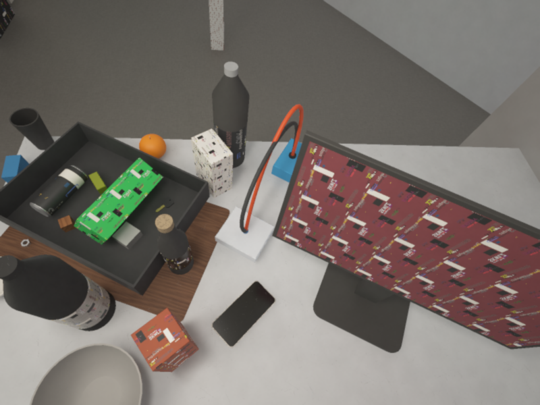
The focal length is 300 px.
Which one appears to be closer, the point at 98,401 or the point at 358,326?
the point at 98,401

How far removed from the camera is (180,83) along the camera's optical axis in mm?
1941

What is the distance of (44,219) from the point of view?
74.6 centimetres

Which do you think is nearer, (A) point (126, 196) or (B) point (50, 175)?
(A) point (126, 196)

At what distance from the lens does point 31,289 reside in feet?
1.398

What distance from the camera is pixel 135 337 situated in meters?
0.483

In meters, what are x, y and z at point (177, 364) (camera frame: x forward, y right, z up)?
(0.590, -0.181, -0.316)

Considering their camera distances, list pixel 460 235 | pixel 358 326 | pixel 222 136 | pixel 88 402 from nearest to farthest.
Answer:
pixel 460 235, pixel 88 402, pixel 358 326, pixel 222 136

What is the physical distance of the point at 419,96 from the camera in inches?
85.49

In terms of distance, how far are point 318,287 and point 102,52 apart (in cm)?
212.0

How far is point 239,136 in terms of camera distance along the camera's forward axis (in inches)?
30.86

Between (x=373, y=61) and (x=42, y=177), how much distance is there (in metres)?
2.292

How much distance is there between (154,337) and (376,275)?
0.418m

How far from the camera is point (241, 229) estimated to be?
0.720m

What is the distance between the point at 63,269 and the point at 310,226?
1.345 feet

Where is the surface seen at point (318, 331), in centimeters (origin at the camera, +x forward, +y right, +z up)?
(70.0, 11.2, -29.8)

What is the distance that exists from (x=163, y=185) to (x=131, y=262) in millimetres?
224

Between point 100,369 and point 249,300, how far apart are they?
326 mm

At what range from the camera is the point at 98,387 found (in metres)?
0.595

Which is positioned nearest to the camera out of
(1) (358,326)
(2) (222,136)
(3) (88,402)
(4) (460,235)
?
(4) (460,235)

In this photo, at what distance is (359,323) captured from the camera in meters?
0.710

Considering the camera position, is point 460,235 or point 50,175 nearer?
point 460,235

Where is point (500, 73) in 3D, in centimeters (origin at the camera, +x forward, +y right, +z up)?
(199.4, 152.1, 85.3)
